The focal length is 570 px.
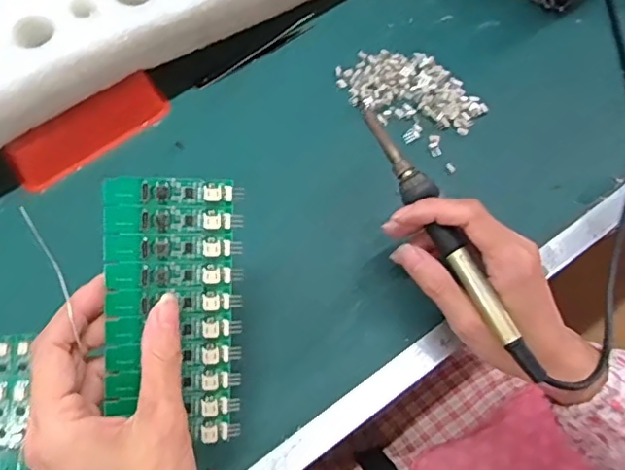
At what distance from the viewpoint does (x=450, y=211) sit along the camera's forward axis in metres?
0.33

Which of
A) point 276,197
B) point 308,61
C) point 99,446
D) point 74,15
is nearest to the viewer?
point 99,446

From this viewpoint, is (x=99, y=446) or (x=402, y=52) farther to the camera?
(x=402, y=52)

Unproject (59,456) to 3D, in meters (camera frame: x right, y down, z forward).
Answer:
(-0.107, 0.094, 0.237)

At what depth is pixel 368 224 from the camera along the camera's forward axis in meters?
0.42

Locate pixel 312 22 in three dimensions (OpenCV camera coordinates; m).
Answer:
(0.000, -0.185, 0.496)

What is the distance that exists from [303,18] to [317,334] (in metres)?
0.28

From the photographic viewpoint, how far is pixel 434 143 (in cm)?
45.1

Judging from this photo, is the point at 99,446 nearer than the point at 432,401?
Yes

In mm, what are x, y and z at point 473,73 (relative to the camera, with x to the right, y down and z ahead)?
(133, -133, 469)

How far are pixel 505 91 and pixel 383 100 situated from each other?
10.1 centimetres

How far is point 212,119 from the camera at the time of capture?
1.497ft

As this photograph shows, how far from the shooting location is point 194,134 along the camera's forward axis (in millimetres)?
452

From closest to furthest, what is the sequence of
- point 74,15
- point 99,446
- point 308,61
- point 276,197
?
point 99,446 → point 74,15 → point 276,197 → point 308,61

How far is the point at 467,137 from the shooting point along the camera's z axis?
454 millimetres

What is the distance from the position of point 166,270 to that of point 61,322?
5.5 cm

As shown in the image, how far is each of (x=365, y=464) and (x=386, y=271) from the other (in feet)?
0.62

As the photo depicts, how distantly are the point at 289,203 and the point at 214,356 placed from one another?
0.17 meters

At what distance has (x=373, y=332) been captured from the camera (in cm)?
39.4

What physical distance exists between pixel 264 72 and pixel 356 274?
18.8 cm

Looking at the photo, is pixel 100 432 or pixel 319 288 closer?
pixel 100 432

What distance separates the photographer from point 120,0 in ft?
1.27

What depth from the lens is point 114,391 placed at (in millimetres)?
286
